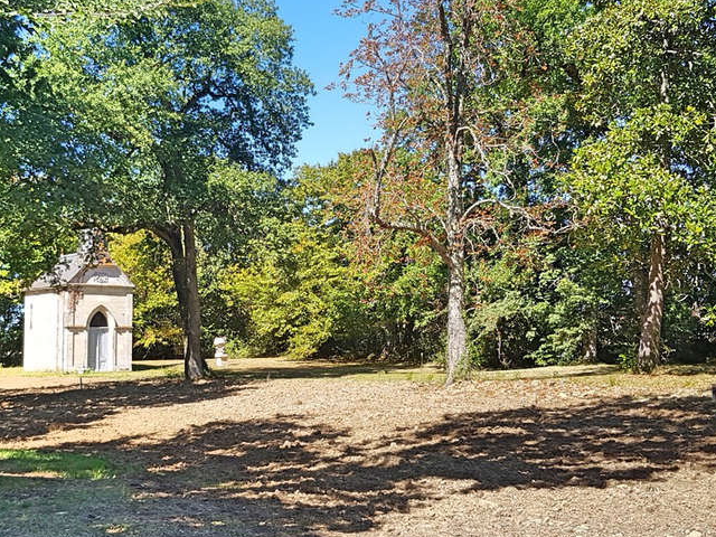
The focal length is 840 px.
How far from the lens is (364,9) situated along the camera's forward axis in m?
15.2

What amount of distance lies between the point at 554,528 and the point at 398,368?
20930 mm

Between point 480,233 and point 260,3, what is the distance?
888cm

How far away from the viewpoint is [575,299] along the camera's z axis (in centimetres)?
2416

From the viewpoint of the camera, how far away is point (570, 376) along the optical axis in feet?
59.8

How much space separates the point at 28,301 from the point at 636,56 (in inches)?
914

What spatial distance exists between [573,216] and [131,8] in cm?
1069

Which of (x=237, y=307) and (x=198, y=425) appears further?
(x=237, y=307)

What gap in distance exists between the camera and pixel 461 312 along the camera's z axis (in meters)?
16.3

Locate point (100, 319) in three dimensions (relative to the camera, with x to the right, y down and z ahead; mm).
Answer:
(-9430, 1864, 29680)

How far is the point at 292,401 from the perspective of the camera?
16.0 metres

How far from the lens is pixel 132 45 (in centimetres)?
1766

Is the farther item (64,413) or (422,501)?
(64,413)

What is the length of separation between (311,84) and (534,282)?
8722mm

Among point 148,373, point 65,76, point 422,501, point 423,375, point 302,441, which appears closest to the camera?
point 422,501

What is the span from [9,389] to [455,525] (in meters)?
18.4

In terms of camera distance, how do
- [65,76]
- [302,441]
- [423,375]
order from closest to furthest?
[302,441]
[65,76]
[423,375]

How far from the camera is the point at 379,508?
753cm

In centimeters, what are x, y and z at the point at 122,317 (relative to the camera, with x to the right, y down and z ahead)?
(-858, 177, 2966)

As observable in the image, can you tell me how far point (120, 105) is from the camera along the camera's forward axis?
15887 mm

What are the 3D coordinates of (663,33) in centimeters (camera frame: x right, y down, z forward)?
(570, -444, 1689)

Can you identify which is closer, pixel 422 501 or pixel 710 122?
pixel 422 501

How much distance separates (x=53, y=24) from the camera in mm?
8967
